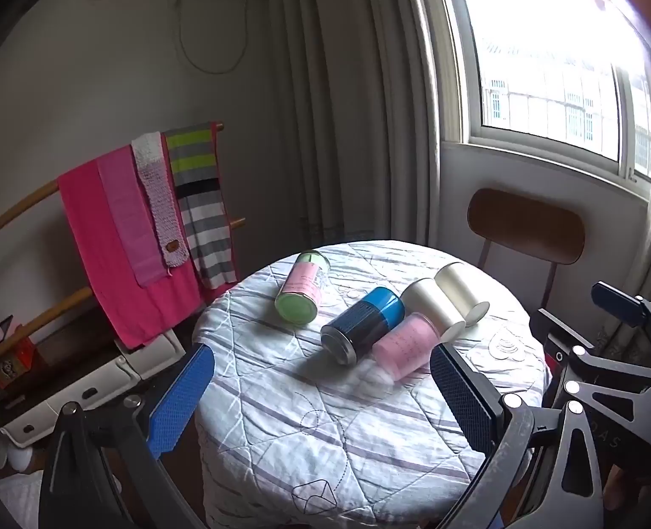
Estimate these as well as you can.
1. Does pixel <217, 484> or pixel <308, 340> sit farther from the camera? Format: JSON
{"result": "pixel <308, 340>"}
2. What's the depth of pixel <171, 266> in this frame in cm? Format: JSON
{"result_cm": 91.9}
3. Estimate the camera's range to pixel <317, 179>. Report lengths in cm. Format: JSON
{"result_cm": 126.8}
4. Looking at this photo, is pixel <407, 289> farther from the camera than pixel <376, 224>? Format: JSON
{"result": false}
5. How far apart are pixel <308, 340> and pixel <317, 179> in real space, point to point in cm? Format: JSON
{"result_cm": 105.1}
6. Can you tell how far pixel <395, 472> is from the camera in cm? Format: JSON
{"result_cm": 18.4}
